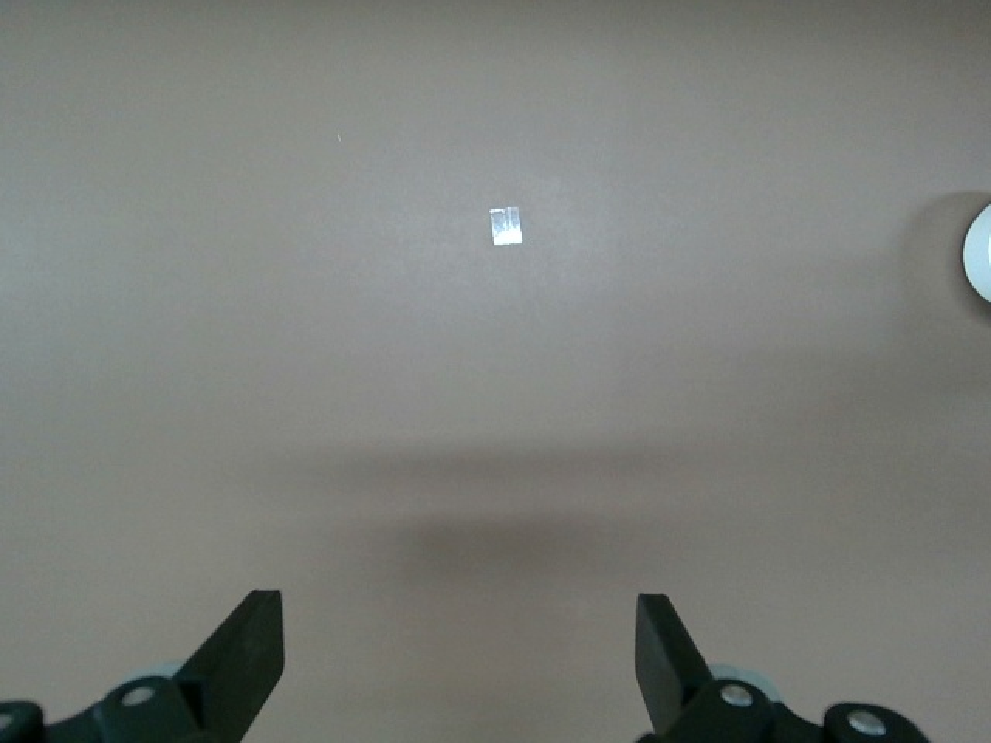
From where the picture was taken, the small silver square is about 51.3 cm away.
